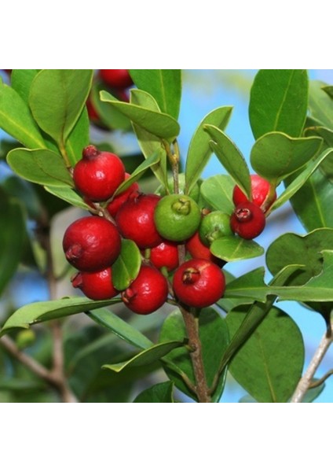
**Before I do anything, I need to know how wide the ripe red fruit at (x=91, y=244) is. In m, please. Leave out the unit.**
0.028

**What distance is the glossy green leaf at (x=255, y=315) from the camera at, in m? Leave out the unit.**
0.703

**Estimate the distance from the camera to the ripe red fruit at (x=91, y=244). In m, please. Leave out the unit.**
0.656

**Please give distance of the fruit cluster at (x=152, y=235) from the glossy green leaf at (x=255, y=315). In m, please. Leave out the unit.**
0.073

